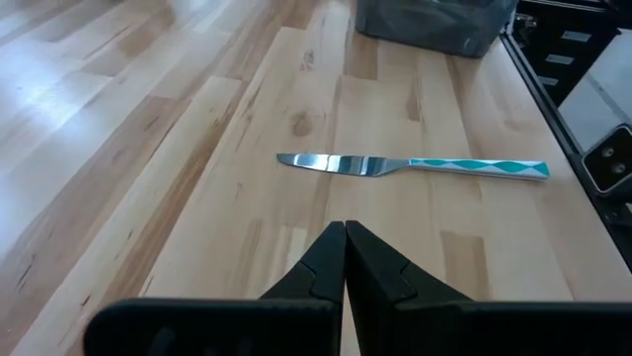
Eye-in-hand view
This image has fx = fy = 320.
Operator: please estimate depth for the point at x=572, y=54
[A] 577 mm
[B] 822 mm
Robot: A
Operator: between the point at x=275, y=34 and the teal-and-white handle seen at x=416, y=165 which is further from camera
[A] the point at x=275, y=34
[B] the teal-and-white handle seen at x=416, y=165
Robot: A
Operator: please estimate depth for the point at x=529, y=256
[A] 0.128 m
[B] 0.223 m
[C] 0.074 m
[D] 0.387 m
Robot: B
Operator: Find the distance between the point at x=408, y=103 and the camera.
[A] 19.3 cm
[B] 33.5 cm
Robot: B
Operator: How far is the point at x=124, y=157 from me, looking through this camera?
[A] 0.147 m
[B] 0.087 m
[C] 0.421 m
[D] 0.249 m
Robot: D
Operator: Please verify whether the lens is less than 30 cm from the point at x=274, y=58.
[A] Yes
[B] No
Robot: B
